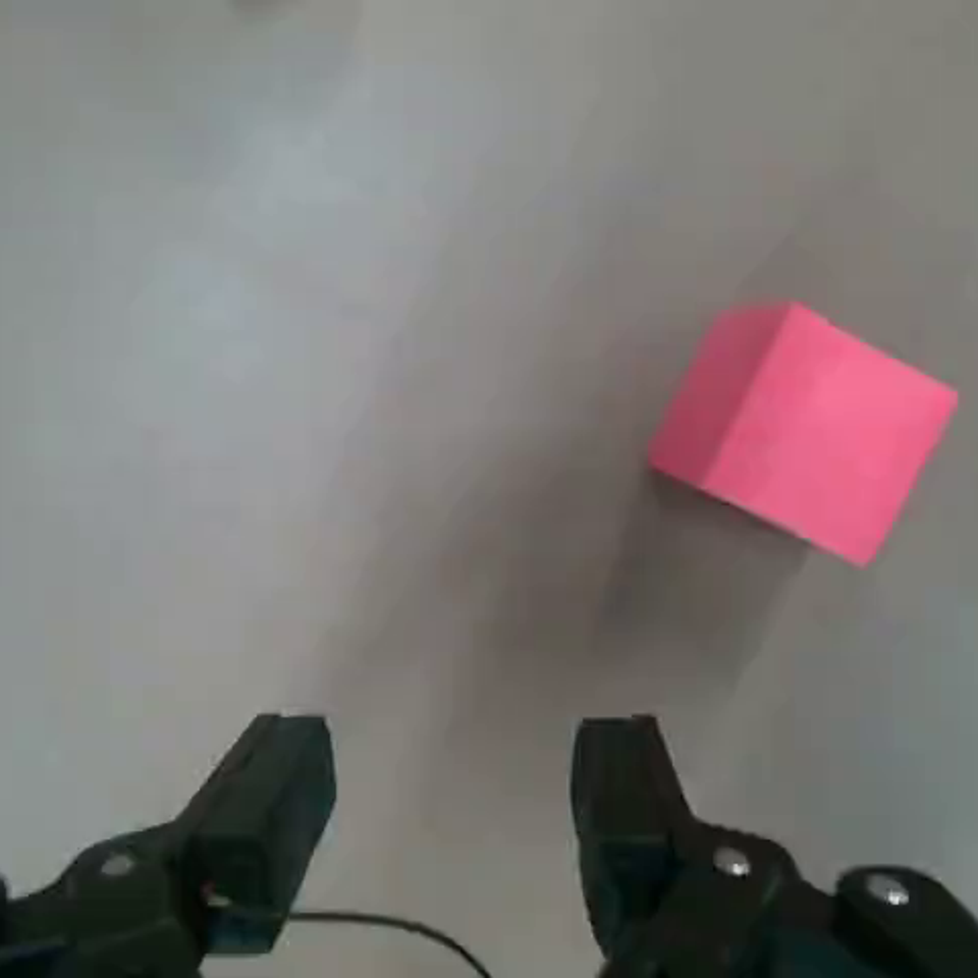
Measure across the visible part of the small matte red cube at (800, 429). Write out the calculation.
True size ~ 5.7 cm
Edge pixels: (758, 514), (848, 334)
Size in pixels = sqrt((848 - 758)**2 + (514 - 334)**2) = 201 px
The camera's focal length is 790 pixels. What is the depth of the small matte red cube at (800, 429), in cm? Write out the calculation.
Distance = focal length * true size / size in pixels = 790 * 5.7 / 201 = 22.4 cm
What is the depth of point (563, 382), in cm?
27.5
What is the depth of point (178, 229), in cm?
25.1
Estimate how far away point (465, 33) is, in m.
0.25
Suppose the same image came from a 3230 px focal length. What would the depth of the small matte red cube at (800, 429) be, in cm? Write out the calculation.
Distance = focal length * true size / size in pixels = 3230 * 5.7 / 201 = 91.6 cm
